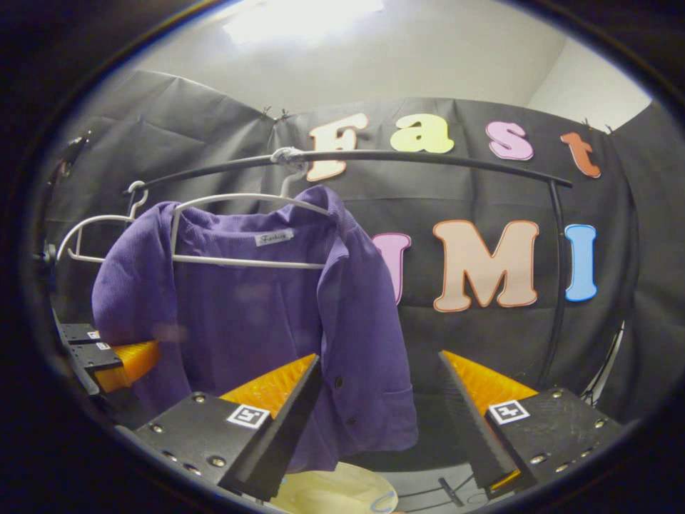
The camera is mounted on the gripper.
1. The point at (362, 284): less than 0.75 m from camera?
Yes
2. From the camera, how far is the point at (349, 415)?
It's about 30.0 cm away.
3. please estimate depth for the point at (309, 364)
That's 12.8 cm.
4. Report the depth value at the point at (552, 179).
About 25.5 cm.
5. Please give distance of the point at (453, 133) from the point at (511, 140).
Estimated: 23.9 cm.
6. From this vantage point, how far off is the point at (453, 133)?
66.9 cm or so.
